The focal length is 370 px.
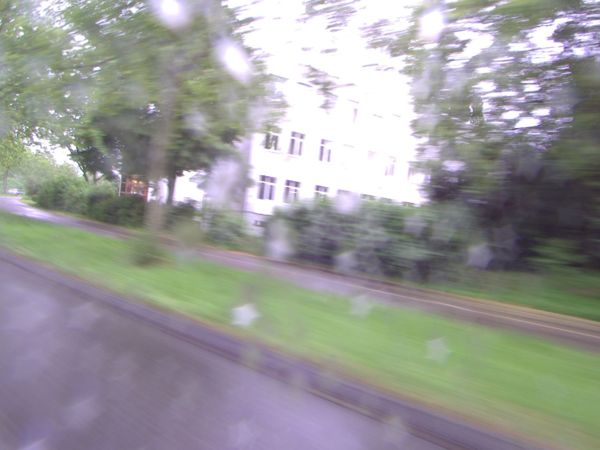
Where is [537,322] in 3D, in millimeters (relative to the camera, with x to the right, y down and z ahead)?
(5217, 2066, 7788)

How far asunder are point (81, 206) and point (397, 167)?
90.0 feet

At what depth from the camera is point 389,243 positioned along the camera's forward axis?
39.0 feet

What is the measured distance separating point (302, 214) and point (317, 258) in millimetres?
1778

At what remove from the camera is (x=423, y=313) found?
684cm

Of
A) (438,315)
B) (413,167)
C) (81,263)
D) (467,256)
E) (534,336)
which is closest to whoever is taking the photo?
(534,336)

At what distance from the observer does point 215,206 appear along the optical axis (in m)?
17.7

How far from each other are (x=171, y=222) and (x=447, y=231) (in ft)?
49.8

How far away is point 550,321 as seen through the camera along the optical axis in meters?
8.07

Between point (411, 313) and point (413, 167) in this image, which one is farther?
point (413, 167)

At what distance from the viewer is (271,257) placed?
14.7 meters

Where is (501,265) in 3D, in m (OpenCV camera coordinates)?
(7.38, 1.42, 13.09)

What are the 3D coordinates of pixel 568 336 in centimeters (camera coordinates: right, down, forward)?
(527, 210, 692)

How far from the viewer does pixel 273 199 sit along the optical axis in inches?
1196

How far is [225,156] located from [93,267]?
47.4 feet

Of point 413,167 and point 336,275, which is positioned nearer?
point 336,275

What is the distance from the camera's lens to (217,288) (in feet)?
22.6

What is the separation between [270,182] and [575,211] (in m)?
26.4

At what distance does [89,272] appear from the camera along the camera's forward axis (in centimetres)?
732

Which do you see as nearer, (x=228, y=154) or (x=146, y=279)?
(x=146, y=279)

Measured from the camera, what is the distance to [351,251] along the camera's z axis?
12.9m

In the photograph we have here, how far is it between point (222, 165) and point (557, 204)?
17.3m

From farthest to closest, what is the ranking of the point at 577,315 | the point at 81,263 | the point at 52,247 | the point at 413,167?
the point at 413,167
the point at 52,247
the point at 577,315
the point at 81,263
